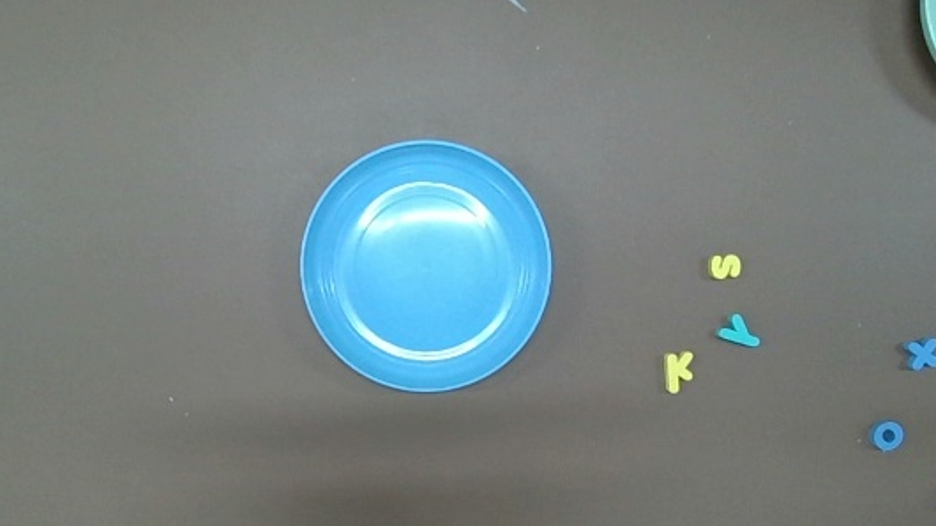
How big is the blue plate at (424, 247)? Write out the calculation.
Real span ≈ 19.8 cm
Edge pixels: (425, 140), (425, 390)
Span in pixels = 390 − 140 = 250 px
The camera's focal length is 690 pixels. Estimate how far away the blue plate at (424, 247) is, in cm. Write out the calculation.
Depth = focal length × real span / span in pixels = 690 × 19.8 / 250 = 54.6 cm
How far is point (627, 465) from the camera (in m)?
0.581
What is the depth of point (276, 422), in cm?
57.6
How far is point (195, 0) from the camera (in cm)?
54.1
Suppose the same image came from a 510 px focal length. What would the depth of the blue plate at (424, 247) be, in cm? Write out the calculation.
Depth = focal length × real span / span in pixels = 510 × 19.8 / 250 = 40.4 cm
